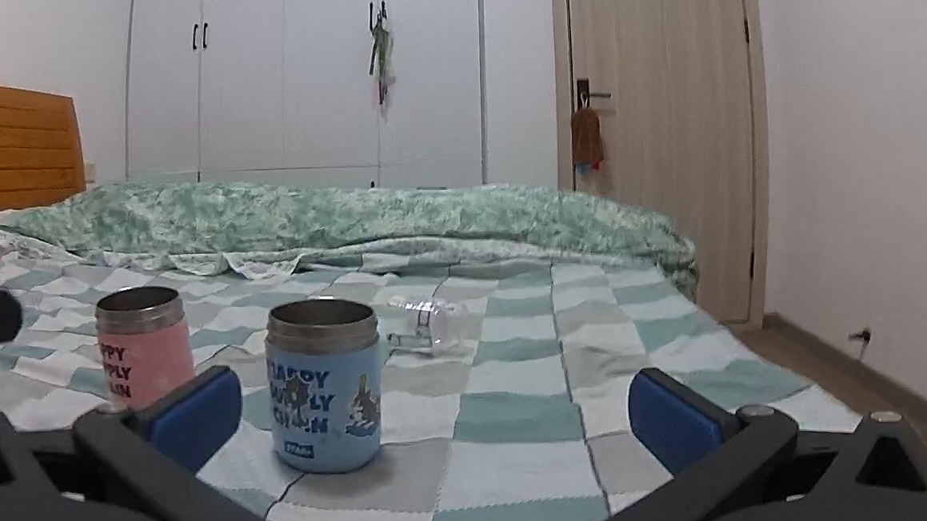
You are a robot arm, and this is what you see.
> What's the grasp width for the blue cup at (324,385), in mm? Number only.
79
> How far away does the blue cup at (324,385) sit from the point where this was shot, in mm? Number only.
374
